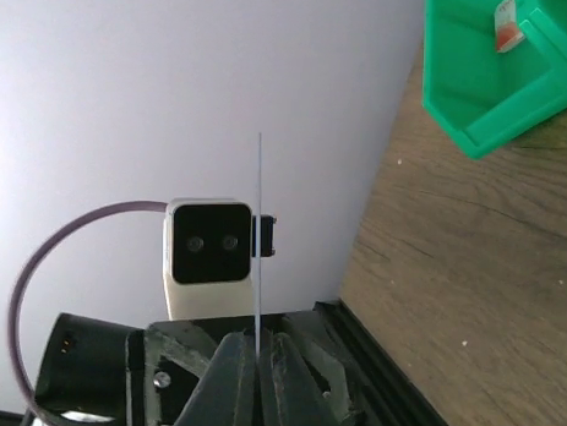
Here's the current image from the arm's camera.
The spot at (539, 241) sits 378 mm from the camera.
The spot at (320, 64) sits 684 mm from the camera.
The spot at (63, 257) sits 668 mm from the camera.
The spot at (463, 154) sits 495 mm from the camera.
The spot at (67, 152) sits 634 mm from the camera.
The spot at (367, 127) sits 721 mm from the camera.
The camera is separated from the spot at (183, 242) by 237 mm.
